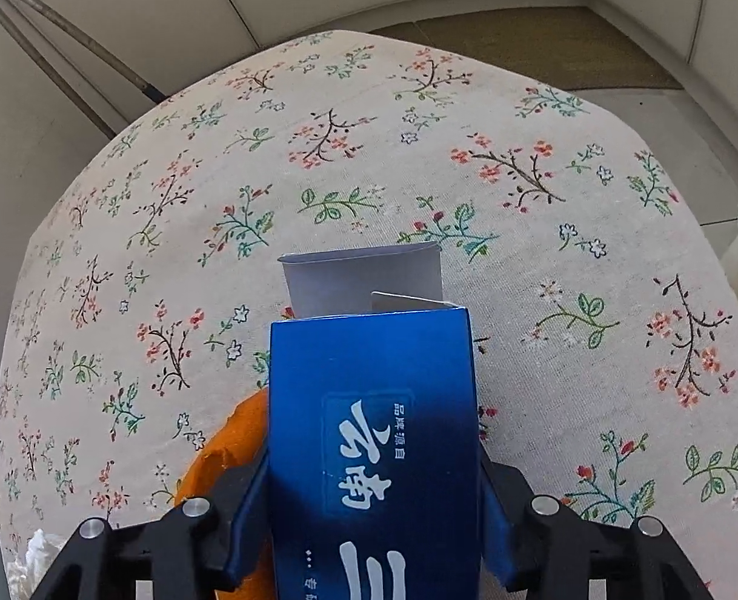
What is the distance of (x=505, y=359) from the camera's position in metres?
0.135

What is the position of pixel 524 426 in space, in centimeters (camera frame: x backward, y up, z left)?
(-12.3, -4.5, -5.7)

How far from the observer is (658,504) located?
9.3cm

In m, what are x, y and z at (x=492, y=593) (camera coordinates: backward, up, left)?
(-0.100, -0.105, -0.046)

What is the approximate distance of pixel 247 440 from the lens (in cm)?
12.0

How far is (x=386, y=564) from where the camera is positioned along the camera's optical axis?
2.99 inches

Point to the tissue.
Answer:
[33, 560]

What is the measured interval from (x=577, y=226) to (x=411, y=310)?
0.319 feet

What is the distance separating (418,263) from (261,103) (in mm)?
212

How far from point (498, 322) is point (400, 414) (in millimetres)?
70

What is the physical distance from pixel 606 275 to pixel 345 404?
121 mm

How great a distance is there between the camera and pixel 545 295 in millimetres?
140

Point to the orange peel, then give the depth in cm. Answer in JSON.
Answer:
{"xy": [233, 445], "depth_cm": 11.6}

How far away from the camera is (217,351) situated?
17.4 cm

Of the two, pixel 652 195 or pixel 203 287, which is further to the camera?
pixel 203 287

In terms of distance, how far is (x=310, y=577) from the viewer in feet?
0.256

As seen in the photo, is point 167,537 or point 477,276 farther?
point 477,276

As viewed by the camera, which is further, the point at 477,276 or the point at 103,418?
the point at 103,418

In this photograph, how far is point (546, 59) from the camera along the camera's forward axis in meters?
0.573
